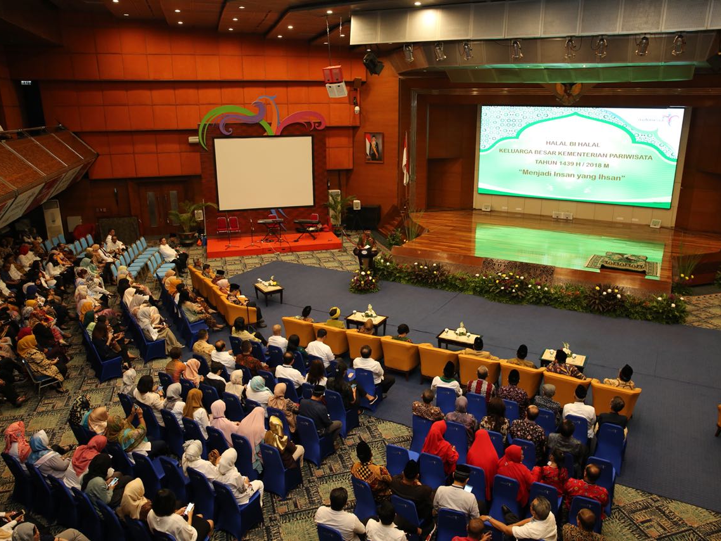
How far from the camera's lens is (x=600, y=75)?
13262 millimetres

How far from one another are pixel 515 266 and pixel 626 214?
5826 mm

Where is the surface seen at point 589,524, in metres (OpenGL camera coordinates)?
(1.76, -1.94, -4.22)

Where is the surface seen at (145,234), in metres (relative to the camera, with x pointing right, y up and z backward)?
(-7.09, 1.19, -18.65)

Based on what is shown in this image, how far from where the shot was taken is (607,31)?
10335 millimetres

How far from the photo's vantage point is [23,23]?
12720mm

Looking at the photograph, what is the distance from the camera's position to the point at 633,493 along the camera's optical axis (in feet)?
20.1

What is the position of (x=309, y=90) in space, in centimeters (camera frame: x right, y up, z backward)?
(-170, 597, -1858)

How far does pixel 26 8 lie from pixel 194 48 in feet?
16.0

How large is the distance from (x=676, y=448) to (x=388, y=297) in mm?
6815

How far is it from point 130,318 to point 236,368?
3336 mm

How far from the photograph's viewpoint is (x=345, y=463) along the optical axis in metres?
6.78

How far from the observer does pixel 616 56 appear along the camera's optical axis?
37.0ft

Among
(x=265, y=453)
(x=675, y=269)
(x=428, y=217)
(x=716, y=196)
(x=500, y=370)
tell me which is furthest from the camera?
(x=428, y=217)

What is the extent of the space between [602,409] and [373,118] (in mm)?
13702

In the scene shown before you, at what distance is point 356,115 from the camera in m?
19.1

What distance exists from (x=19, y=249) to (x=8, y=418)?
6.49 m

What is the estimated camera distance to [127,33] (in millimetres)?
16424

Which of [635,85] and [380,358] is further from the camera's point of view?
[635,85]

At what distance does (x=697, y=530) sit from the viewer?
5574mm

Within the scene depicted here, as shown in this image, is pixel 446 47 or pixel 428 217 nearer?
pixel 446 47

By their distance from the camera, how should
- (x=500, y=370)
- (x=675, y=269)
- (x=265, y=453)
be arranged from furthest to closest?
(x=675, y=269)
(x=500, y=370)
(x=265, y=453)

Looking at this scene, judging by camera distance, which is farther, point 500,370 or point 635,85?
point 635,85
